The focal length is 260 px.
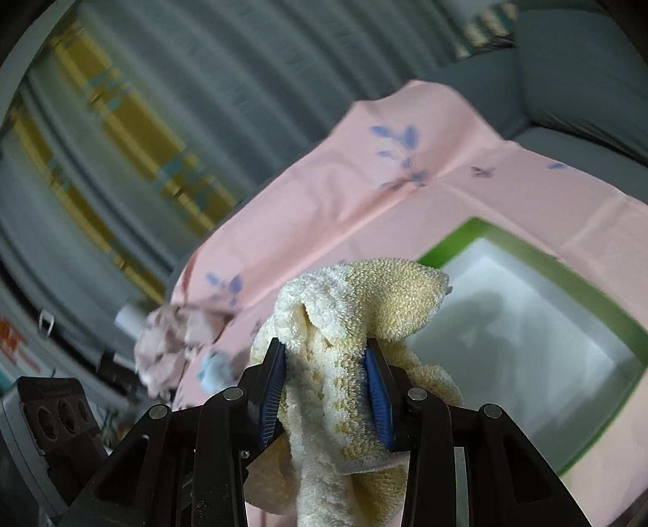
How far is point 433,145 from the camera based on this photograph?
1.690 feet

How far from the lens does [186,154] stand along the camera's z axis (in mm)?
912

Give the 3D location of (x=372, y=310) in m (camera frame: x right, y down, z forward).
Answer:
(0.023, 0.022, 0.119)

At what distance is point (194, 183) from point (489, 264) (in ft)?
3.546

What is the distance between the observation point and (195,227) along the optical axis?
3.436 ft

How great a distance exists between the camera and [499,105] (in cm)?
47.9

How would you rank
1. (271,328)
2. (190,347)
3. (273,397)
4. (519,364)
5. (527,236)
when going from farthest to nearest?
(190,347) > (527,236) > (519,364) > (271,328) > (273,397)

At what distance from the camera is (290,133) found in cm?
93.3

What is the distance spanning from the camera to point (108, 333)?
120.7cm

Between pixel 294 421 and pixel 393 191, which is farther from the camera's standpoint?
pixel 393 191

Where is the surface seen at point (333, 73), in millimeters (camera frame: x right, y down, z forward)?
(36, -760, 830)

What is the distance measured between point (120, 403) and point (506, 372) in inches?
111.66

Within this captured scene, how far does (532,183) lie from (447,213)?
18.6cm

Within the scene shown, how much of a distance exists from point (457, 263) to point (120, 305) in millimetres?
1619

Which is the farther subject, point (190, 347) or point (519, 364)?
point (190, 347)

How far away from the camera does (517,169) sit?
1.274ft

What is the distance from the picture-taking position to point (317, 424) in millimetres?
95
